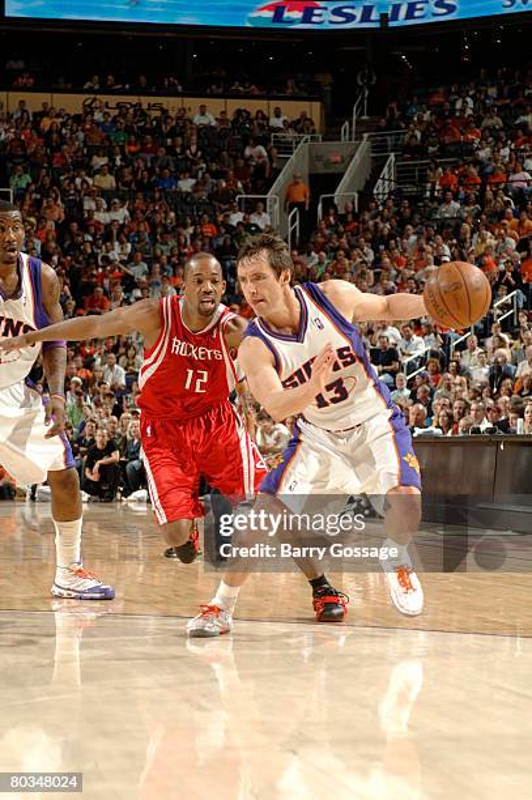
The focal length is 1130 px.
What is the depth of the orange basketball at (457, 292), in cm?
427.3
